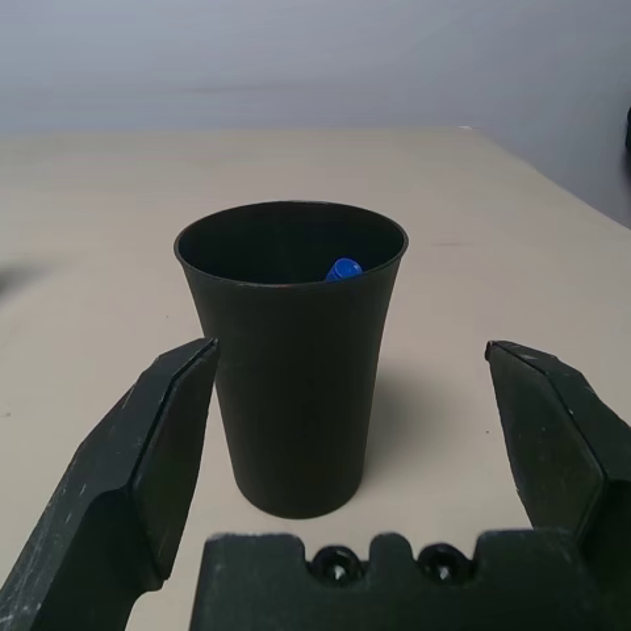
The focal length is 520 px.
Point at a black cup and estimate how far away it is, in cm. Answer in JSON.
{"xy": [297, 334], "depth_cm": 16.6}
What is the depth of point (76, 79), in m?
1.229
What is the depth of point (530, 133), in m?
1.408
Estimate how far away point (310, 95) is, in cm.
129.4
